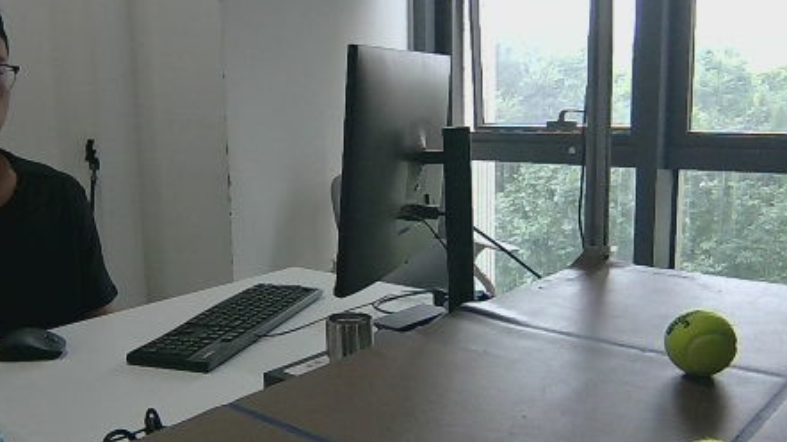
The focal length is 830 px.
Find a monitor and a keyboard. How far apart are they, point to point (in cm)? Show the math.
Monitor: pixel (394, 86), depth ≈ 114.2 cm
Keyboard: pixel (200, 344), depth ≈ 125.6 cm
Offset in the image plane ≈ 46.9 cm
Depth offset = 125.6 - 114.2 = 11.4 cm
Total distance = √(offset in the image plane² + depth offset²) = √(46.9² + 11.4²) = 48.3 cm
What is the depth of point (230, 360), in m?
1.229
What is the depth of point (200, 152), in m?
2.531
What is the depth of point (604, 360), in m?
0.890
